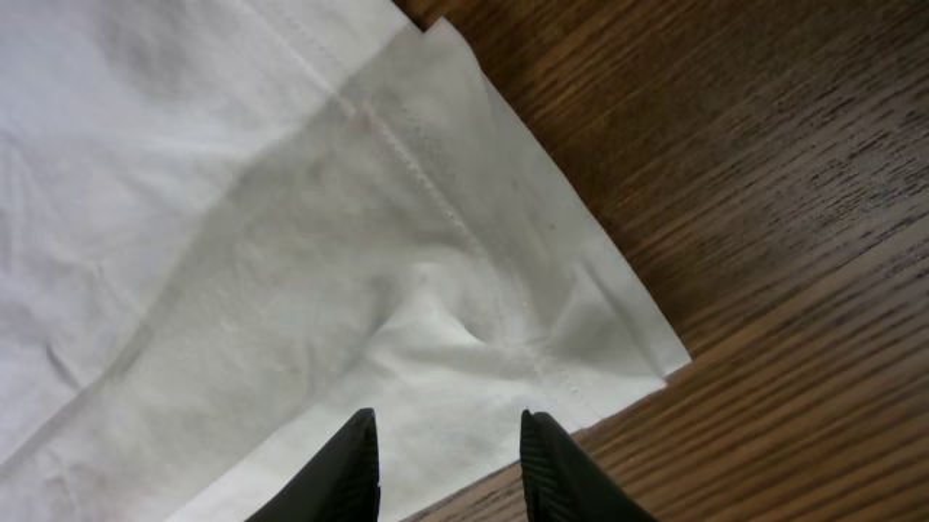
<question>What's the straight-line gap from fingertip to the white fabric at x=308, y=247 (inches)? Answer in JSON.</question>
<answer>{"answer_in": 2.5}</answer>
